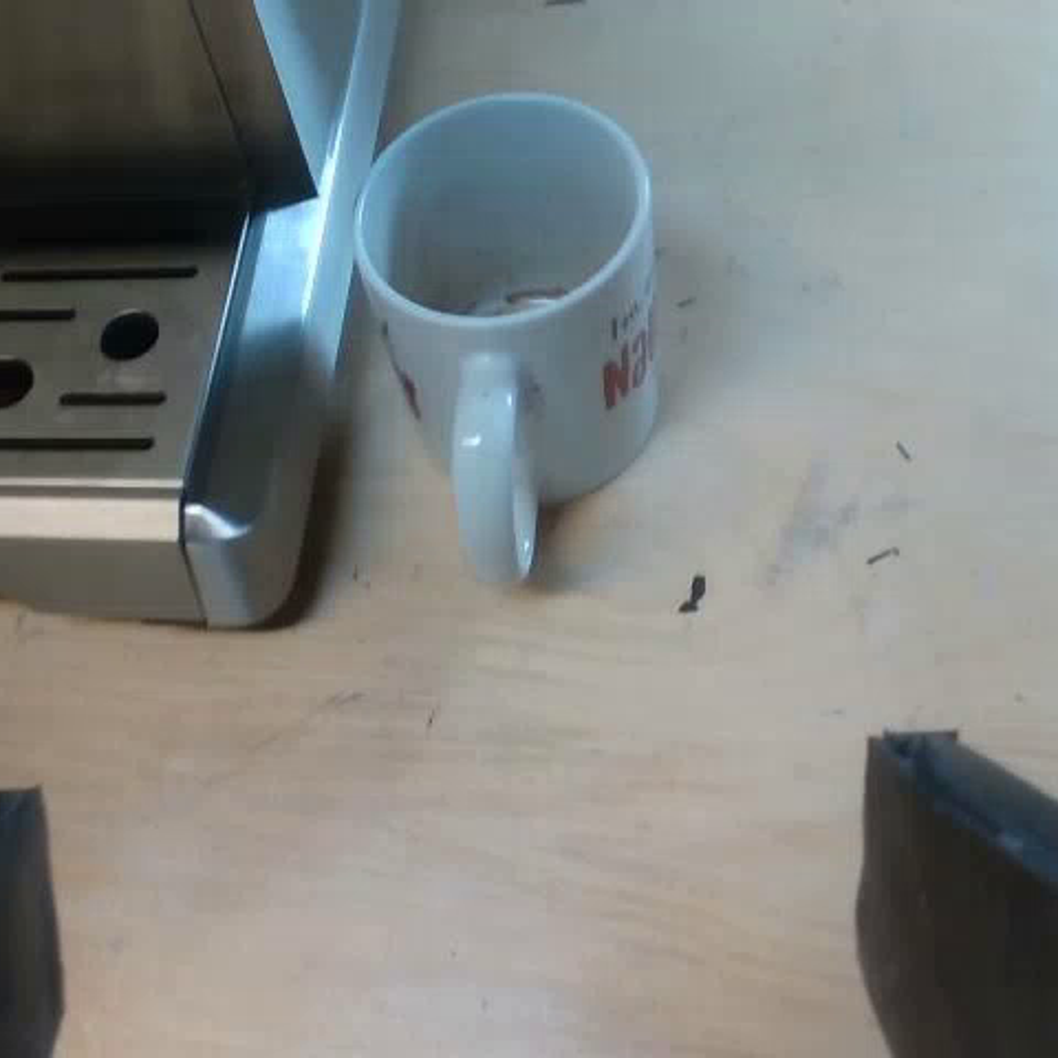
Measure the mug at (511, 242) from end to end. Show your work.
Physical size ≈ 12.1 cm
Edge pixels: (464, 105), (596, 488)
Size in the image = √((596 − 464)² + (488 − 105)²) = 405 px
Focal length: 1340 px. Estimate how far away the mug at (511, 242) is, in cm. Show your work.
Depth = focal length × physical size / size in the image = 1340 × 12.1 / 405 = 40.0 cm
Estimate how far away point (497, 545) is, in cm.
36.2
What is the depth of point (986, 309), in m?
0.435
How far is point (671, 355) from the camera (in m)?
0.447
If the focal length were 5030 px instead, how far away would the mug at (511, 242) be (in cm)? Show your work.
Depth = focal length × physical size / size in the image = 5030 × 12.1 / 405 = 150.3 cm
